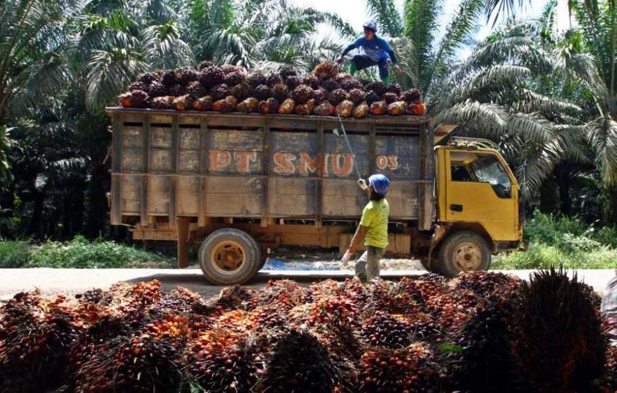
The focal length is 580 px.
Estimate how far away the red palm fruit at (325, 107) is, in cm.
910.2
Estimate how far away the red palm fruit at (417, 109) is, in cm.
919.5
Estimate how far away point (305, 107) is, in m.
9.10
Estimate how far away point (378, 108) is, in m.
9.12
